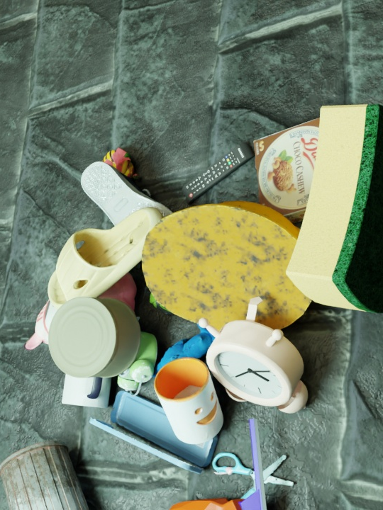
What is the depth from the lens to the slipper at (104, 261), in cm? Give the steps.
Edges: (49, 300), (156, 208)
True size parallel to the image plane: about 23.1 cm
Size in the image = sqrt((156 - 49)^2 + (300 - 208)^2) = 141 px
Focal length: about 650 px
Depth = focal length * true size / size in the image = 650 * 23.1 / 141 = 106.5 cm
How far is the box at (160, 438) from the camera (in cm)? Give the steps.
Edges: (112, 407), (212, 458)
True size parallel to the image plane: about 17.8 cm
Size in the image = sqrt((212 - 112)^2 + (458 - 407)^2) = 112 px
Depth = focal length * true size / size in the image = 650 * 17.8 / 112 = 103.3 cm
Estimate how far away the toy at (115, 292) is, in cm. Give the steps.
Edges: (26, 341), (135, 298)
True size parallel to the image plane: about 20.9 cm
Size in the image = sqrt((135 - 26)^2 + (341 - 298)^2) = 117 px
Depth = focal length * true size / size in the image = 650 * 20.9 / 117 = 116.1 cm
